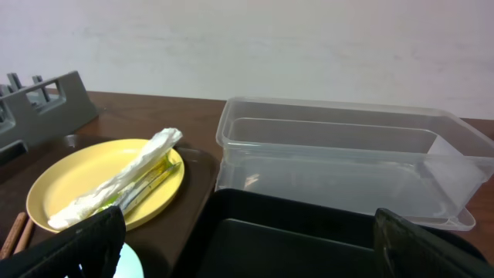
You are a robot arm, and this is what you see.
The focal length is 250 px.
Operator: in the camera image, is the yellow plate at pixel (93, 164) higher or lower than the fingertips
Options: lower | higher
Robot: higher
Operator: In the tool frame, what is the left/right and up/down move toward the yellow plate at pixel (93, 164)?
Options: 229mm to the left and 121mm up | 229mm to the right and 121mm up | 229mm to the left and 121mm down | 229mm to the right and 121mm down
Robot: 229mm to the left and 121mm down
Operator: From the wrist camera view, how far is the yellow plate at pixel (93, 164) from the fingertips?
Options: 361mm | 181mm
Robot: 361mm
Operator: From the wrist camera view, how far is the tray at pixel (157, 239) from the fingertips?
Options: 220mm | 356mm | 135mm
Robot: 220mm
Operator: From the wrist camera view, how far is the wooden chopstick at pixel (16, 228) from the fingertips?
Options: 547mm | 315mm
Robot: 315mm
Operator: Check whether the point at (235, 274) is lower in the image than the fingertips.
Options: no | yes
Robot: yes
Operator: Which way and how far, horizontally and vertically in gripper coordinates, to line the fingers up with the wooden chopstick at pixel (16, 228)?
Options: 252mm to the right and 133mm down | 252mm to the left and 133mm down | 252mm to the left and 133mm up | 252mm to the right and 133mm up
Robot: 252mm to the left and 133mm down
